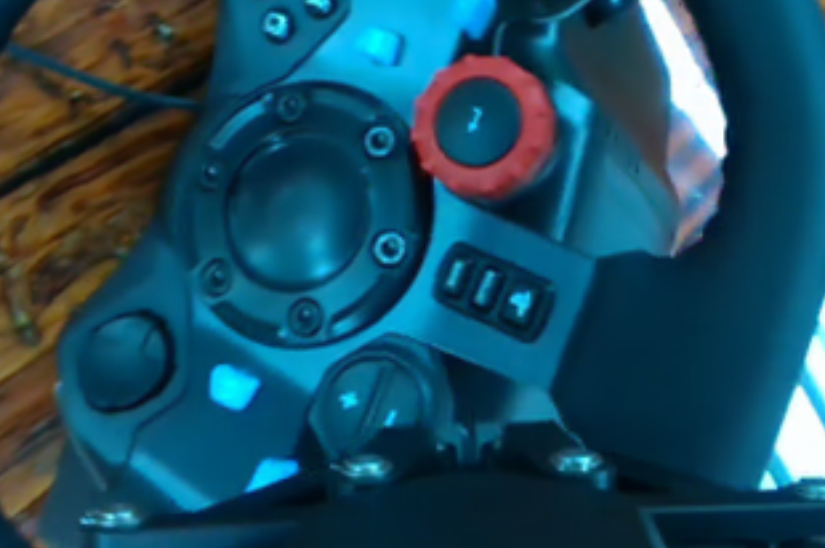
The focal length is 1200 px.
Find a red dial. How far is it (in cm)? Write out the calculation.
Pixel: (483, 107)
Endpoints: (428, 85), (541, 170)
Size in the image = √((541 - 428)² + (170 - 85)²) = 141 px
Physical size ≈ 3.5 cm
Distance from the camera = focal length × physical size / size in the image = 1200 × 3.5 / 141 = 29.8 cm
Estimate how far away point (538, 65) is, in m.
0.36
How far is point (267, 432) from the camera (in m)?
0.30
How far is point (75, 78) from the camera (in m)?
0.44
